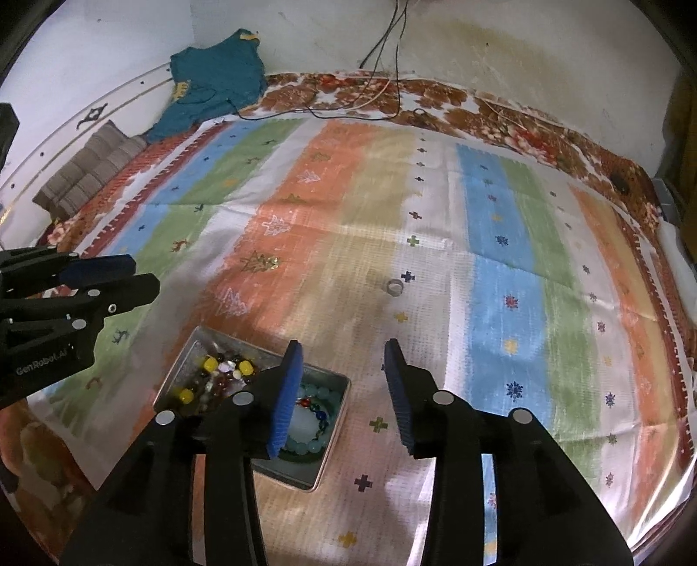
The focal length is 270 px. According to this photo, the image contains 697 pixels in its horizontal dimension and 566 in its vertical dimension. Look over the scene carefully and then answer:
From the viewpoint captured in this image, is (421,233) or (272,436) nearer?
(272,436)

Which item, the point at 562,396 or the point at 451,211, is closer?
the point at 562,396

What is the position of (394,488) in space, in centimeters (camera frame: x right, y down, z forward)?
(3.9, 16.9, 17.3)

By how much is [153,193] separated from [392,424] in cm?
59.1

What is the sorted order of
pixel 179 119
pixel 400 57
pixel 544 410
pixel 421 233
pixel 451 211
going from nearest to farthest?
pixel 544 410 → pixel 421 233 → pixel 451 211 → pixel 179 119 → pixel 400 57

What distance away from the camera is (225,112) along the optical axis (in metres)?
0.661

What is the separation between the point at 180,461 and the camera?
0.052 metres

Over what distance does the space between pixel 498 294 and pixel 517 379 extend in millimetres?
108

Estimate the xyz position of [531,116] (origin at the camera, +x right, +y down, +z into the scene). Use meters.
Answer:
(0.624, -0.570, 0.612)

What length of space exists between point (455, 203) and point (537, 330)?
237mm

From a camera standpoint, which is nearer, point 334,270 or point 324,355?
point 324,355

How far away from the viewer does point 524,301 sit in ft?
0.957

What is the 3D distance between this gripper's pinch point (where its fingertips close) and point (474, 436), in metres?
0.078

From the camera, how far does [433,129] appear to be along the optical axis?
1.932 feet

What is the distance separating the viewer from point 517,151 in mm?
561

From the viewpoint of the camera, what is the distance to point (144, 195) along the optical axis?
1.419 ft

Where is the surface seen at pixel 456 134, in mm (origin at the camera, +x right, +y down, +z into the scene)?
(286, -394, 582)

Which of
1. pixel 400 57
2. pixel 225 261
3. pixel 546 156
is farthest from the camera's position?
pixel 400 57

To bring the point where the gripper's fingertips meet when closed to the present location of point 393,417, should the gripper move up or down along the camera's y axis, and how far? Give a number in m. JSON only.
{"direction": "down", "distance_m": 0.084}

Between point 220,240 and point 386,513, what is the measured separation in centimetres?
37.5

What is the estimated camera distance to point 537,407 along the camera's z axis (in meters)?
0.214

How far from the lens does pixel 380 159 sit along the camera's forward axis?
1.553ft

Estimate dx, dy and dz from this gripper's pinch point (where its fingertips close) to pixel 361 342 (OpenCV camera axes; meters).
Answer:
(0.013, 0.022, 0.138)

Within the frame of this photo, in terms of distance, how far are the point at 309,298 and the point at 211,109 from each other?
786 millimetres

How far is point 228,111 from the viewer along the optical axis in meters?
0.665

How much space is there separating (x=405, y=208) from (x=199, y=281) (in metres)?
0.305

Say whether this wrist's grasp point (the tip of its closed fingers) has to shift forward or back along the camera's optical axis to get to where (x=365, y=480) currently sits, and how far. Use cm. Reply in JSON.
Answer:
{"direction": "forward", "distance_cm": 5.0}
